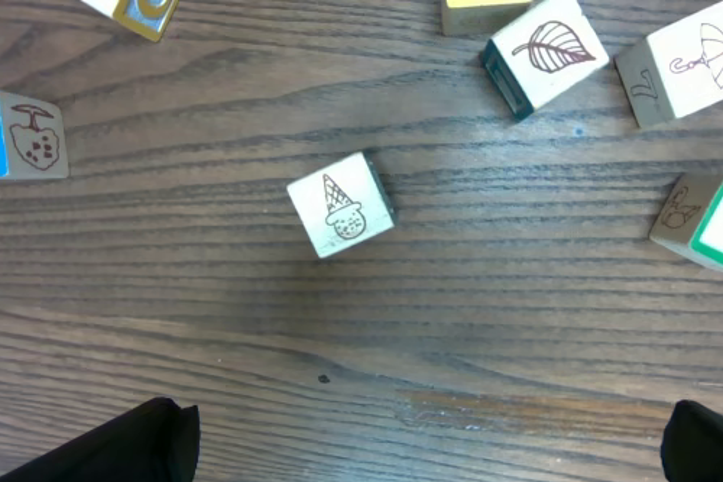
If only the gripper can move, must it move right to line up with the white block at (686,70)? Format: JSON
Answer:
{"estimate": true}
in the frame, does the umbrella drawing at (715,58) sit left or right of the leaf drawing at (557,49)? Format: JSON
Answer:
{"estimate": "right"}
Should the gripper go down or up in the frame to narrow its gap to the white block at (686,70)? Format: JSON
Answer:
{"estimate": "up"}
